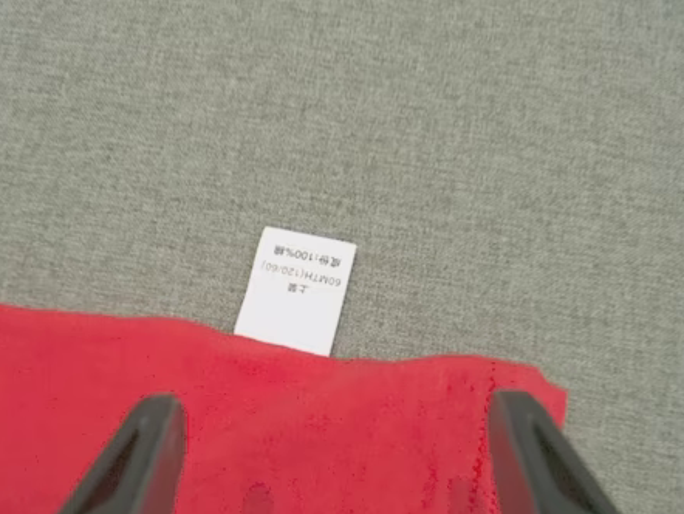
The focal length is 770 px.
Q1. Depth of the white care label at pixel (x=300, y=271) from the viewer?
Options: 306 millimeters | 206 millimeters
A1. 206 millimeters

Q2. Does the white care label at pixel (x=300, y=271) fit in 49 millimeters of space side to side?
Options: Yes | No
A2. Yes

